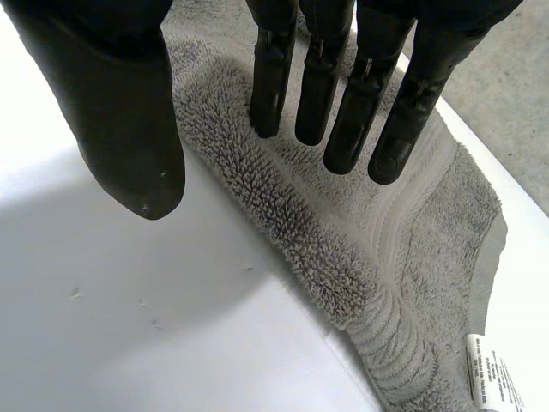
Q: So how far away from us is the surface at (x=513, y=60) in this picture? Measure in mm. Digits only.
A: 496
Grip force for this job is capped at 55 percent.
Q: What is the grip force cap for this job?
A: 55 percent
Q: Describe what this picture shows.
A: A black robotic hand with its fingers pointing down is held over a grey, fluffy towel lying on a white surface.
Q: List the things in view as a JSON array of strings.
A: ["black robotic hand", "grey towel", "white printed tag", "white tabletop", "grey floor"]
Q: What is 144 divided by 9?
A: 144 divided by 9 is 16.
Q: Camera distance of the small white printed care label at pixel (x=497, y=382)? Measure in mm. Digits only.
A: 163
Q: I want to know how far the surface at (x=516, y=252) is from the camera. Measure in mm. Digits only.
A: 335
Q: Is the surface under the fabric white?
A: Yes, it's white.
